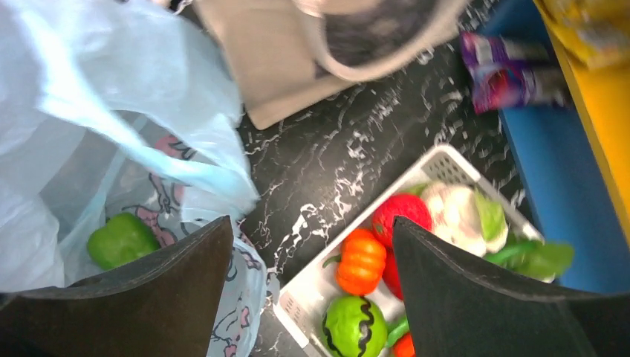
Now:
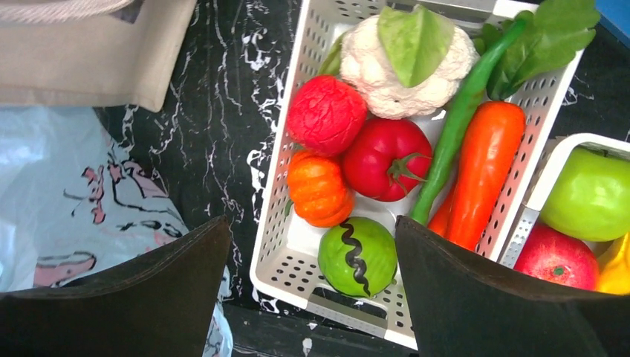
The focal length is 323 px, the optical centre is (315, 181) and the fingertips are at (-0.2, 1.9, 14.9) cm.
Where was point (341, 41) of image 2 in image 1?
[429, 184]
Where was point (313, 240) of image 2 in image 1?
[314, 298]
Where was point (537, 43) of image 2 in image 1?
[533, 259]
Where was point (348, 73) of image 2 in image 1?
[431, 206]
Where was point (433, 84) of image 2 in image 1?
[479, 245]
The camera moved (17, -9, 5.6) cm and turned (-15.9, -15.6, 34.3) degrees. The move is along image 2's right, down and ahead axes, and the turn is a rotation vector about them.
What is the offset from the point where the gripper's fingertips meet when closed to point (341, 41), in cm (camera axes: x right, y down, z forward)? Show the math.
In image 1: (429, 184)
Lens distortion: small
With the camera's turn undone = (429, 184) rotated by (15.9, 15.6, -34.3) degrees = (496, -20)
Disparity in x = 496 - 341 = 155 px
Pixels from centre = 496 - 315 = 181 px
Depth = (focal length * move right - pixels from centre * move ahead) / disparity = (323 * 17 - 181 * 5.6) / 155 = (5491 - 1013.6) / 155 = 4477.4 / 155 = 28.9 cm
Right of the camera = (x - centre x) * depth / focal length = (341 - 315) * 28.9 / 323 = 2.3 cm
Down from the camera = (y - centre y) * depth / focal length = (41 - 181) * 28.9 / 323 = -12.5 cm
Offset = (right, down, depth) - fingertips = (2.3, -12.5, 28.9) - (-0.2, 1.9, 14.9) = (2.5, -14.4, 14.0) cm
Between the fingers? no
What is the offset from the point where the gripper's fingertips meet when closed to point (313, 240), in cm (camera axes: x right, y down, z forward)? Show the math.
In image 1: (314, 298)
Lens distortion: small
With the camera's turn undone = (314, 298) rotated by (15.9, 15.6, -34.3) degrees = (439, 167)
Disparity in x = 439 - 313 = 126 px
Pixels from centre = 439 - 315 = 124 px
Depth = (focal length * move right - pixels from centre * move ahead) / disparity = (323 * 17 - 124 * 5.6) / 126 = (5491 - 694.4) / 126 = 4796.6 / 126 = 38.1 cm
Right of the camera = (x - centre x) * depth / focal length = (313 - 315) * 38.1 / 323 = -0.2 cm
Down from the camera = (y - centre y) * depth / focal length = (240 - 181) * 38.1 / 323 = 7.0 cm
Offset = (right, down, depth) - fingertips = (-0.2, 7.0, 38.1) - (-0.2, 1.9, 14.9) = (0.0, 5.1, 23.2) cm
Between the fingers? no
